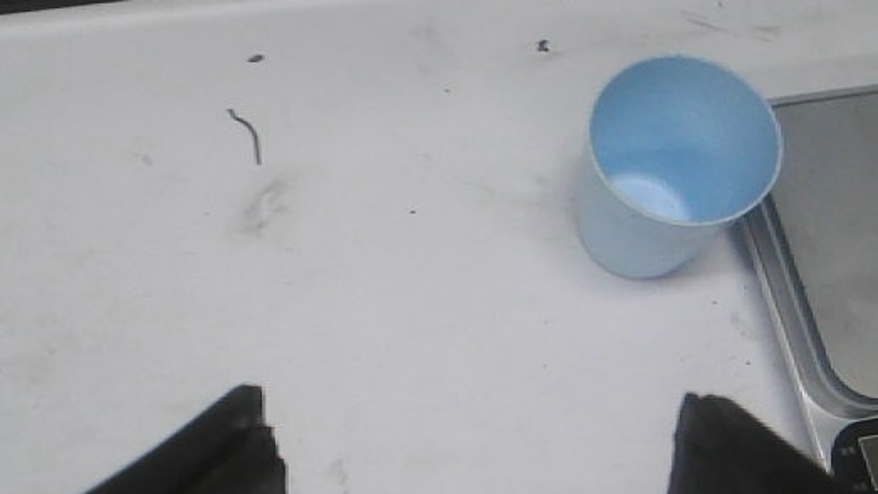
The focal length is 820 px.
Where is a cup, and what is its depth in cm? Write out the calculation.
Position in the image: (684, 153)
Edges: (578, 230), (751, 86)
Apparent size = √((751 − 578)² + (230 − 86)²) = 225 px
Actual size ≈ 9.4 cm
Depth = focal length × actual size / apparent size = 820 × 9.4 / 225 = 34.3 cm
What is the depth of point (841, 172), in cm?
36.6
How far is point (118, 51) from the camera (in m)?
0.413
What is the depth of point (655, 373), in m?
0.365
